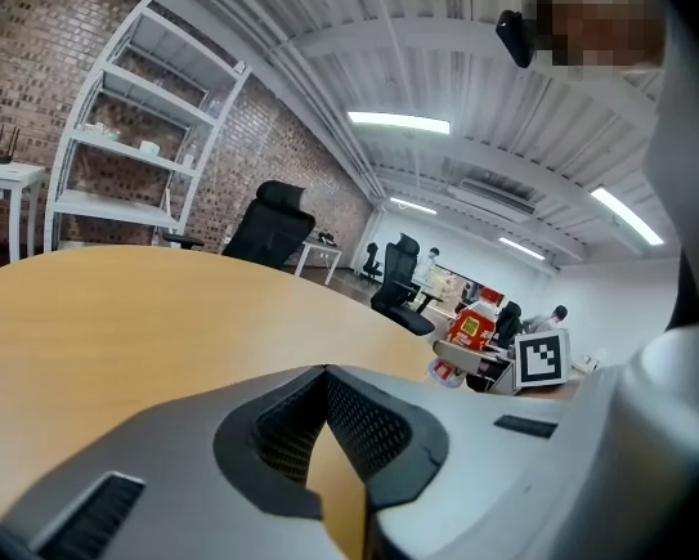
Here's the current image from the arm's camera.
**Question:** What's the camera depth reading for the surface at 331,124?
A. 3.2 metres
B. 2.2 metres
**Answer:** B.

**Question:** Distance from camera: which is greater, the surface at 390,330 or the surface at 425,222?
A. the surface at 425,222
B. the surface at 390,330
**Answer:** A.

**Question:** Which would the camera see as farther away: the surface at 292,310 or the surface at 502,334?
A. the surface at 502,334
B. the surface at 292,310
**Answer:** A.

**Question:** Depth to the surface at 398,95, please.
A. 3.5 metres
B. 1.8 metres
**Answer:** B.

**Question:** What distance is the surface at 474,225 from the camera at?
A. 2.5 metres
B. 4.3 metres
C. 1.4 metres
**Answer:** B.

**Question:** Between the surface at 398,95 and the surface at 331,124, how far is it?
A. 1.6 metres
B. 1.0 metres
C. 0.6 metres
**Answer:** B.

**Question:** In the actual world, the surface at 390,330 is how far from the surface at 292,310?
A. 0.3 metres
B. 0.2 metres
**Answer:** A.

